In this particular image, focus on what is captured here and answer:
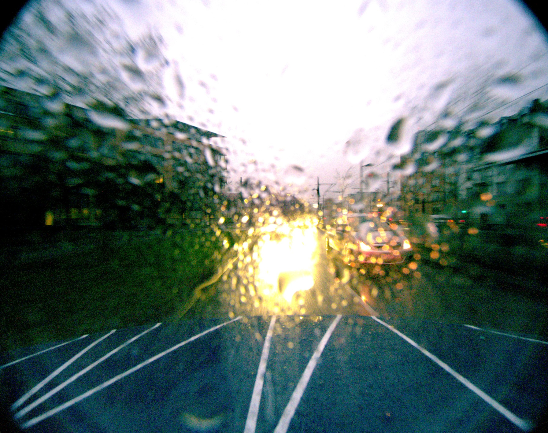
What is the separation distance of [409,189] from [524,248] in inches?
2395

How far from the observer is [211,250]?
885cm

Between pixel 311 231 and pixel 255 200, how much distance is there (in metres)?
23.8

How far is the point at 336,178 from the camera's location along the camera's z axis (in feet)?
60.5

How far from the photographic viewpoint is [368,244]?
5954 mm

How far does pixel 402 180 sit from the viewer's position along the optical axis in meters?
57.7

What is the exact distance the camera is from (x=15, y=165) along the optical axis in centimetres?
2620

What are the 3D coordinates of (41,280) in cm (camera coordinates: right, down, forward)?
(-557, 149, 460)

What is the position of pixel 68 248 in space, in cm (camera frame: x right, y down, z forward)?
(-991, 145, 922)

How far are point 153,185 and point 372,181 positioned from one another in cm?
3172

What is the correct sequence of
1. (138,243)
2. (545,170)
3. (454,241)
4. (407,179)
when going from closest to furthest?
1. (545,170)
2. (454,241)
3. (138,243)
4. (407,179)

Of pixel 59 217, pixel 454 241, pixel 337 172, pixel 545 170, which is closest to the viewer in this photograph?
pixel 545 170

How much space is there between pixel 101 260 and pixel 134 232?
13256mm

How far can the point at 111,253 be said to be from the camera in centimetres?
767

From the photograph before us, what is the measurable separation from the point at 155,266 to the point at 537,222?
9.47 meters

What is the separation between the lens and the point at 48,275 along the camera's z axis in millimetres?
5004

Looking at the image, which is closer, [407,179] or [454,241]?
[454,241]

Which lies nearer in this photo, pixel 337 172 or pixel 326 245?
pixel 326 245

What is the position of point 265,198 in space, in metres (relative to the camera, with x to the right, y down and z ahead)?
(-2.25, -4.74, 45.06)

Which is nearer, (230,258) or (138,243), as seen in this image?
(230,258)

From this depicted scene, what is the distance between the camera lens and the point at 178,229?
23556mm

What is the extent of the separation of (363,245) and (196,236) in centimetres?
1263

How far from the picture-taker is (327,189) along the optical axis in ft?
109
